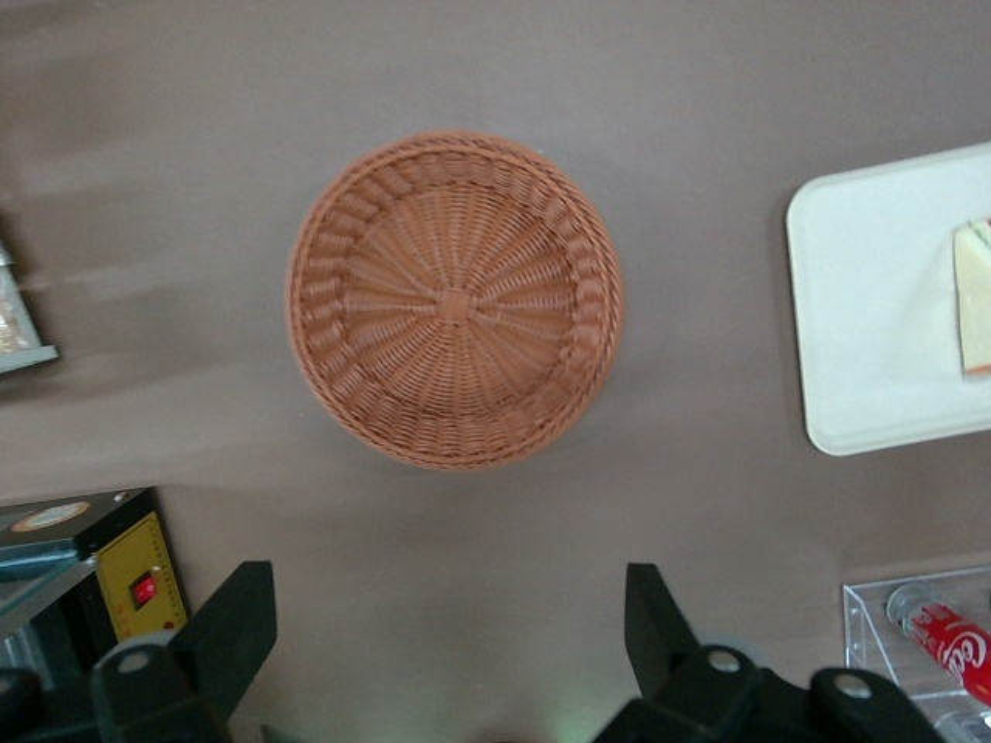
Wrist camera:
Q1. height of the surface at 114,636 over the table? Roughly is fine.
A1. It's 11 centimeters up.

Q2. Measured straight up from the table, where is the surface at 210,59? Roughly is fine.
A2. Its height is 0 centimeters.

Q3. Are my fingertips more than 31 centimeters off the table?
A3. Yes.

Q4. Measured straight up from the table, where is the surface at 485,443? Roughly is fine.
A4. It's 4 centimeters up.

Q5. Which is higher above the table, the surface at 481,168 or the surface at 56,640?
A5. It's the surface at 56,640.

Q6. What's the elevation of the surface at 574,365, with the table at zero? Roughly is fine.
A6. Its height is 3 centimeters.

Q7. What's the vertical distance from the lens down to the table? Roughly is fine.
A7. It's 58 centimeters up.

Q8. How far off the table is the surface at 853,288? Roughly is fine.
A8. Its height is 0 centimeters.

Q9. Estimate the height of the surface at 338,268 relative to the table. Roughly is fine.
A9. It's 2 centimeters up.

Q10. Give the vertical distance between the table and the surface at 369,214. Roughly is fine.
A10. It's 2 centimeters up.

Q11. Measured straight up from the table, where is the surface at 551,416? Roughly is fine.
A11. Its height is 4 centimeters.

